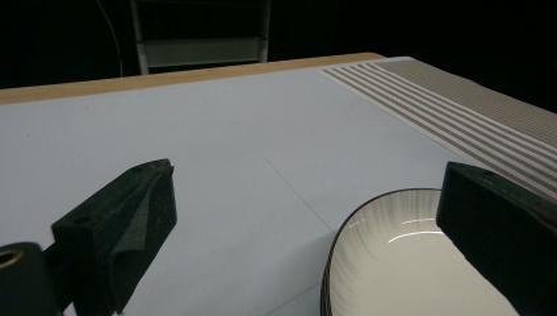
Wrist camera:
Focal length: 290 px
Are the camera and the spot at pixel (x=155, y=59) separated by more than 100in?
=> Nope
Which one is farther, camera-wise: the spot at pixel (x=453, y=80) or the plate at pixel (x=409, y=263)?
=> spot at pixel (x=453, y=80)
